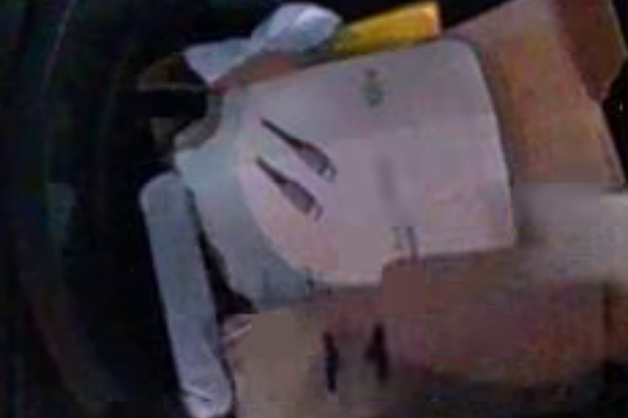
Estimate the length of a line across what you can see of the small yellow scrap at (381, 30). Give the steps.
Physical size ≈ 4.6 cm
Edges: (328, 44), (439, 16)
Size in pixels = √((439 - 328)² + (44 - 16)²) = 114 px
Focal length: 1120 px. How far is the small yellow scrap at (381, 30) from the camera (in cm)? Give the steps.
Distance = focal length × physical size / size in pixels = 1120 × 4.6 / 114 = 45.2 cm
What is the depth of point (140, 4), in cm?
36.0
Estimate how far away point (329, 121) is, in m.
0.41
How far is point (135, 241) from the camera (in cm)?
40.1
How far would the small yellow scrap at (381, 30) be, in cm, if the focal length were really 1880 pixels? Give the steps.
Distance = focal length × physical size / size in pixels = 1880 × 4.6 / 114 = 75.9 cm
